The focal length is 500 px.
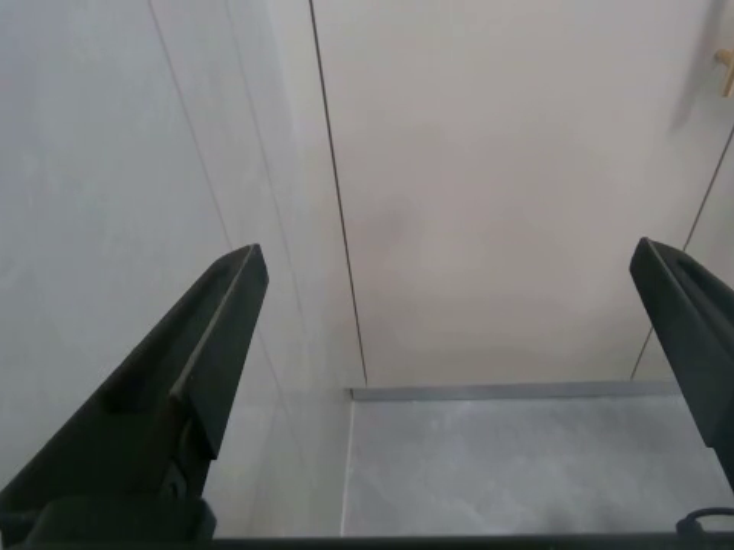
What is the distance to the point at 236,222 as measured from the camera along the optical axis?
32.6cm

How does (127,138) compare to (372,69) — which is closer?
(127,138)

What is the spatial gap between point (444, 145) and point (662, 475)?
625mm

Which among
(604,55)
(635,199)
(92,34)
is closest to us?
(92,34)

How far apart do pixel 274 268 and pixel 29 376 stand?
0.823ft

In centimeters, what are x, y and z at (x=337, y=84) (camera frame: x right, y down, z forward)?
(-2.6, -17.2, 45.6)

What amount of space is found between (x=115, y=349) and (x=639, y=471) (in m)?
0.791

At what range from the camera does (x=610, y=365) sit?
2.308 feet

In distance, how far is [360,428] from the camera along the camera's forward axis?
0.816 m

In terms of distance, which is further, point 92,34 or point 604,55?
point 604,55

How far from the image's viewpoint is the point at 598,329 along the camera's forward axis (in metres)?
0.653

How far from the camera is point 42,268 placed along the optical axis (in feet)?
0.552

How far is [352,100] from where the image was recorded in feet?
1.526

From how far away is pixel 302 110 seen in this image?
473 millimetres

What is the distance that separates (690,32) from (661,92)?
2.10 inches

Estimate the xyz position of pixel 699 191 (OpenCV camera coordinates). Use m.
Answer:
(0.363, -0.091, 0.508)

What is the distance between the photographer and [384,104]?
18.35 inches

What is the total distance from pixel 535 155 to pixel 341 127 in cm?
19.6

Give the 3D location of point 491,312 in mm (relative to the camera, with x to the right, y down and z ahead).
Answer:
(164, 49, 641)

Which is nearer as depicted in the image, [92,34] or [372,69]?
[92,34]

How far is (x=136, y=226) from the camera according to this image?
0.717 feet

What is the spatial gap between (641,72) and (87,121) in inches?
17.49

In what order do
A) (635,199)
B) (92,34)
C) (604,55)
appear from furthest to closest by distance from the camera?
(635,199) → (604,55) → (92,34)
